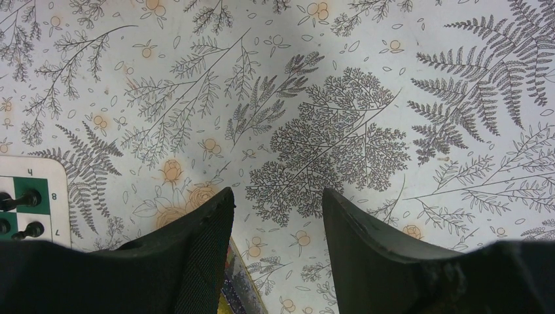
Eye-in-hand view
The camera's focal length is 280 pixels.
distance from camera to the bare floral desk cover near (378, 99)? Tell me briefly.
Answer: Maybe 23.3cm.
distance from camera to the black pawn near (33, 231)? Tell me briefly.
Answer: Maybe 27.7cm.
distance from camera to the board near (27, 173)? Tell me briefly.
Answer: Maybe 27.6cm.
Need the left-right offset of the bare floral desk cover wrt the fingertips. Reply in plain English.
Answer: 8.2cm to the right to line up with the bare floral desk cover.
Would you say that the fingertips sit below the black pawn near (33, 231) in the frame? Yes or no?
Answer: No.
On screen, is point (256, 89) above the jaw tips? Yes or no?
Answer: Yes.
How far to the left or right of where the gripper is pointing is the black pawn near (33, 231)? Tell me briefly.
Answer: 24.4cm to the left, approximately.
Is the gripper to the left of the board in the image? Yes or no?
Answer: no
